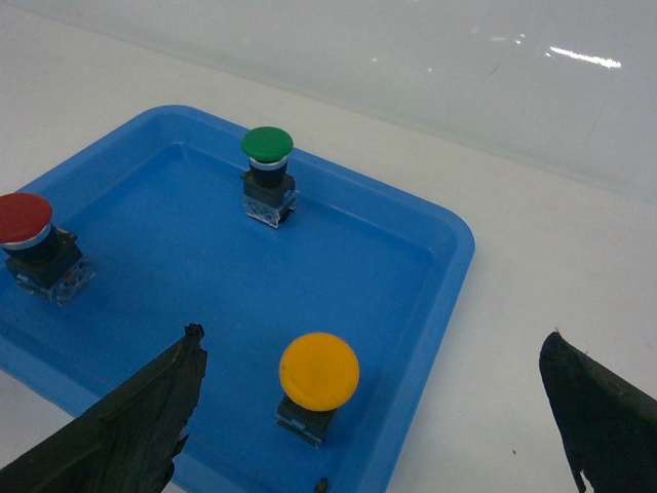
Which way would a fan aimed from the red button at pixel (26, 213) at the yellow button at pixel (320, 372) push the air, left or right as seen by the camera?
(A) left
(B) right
(B)

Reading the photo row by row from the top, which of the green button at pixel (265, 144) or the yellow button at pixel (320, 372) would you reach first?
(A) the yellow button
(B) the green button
(B)

